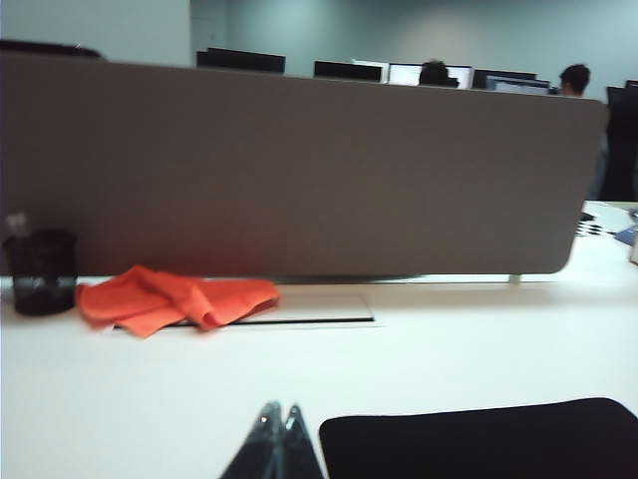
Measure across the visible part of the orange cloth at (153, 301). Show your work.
Real size ≈ 25.2 cm
Opposite edges: (76, 293), (248, 313)
Apparent size = √((248 − 76)² + (313 − 293)²) = 173 px
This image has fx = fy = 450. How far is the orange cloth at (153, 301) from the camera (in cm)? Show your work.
Depth = focal length × real size ÷ apparent size = 450 × 25.2 ÷ 173 = 65.5 cm
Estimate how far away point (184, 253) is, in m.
0.73
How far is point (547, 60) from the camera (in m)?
3.90
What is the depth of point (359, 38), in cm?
391.6
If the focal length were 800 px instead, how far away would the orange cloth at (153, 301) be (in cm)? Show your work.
Depth = focal length × real size ÷ apparent size = 800 × 25.2 ÷ 173 = 116.5 cm
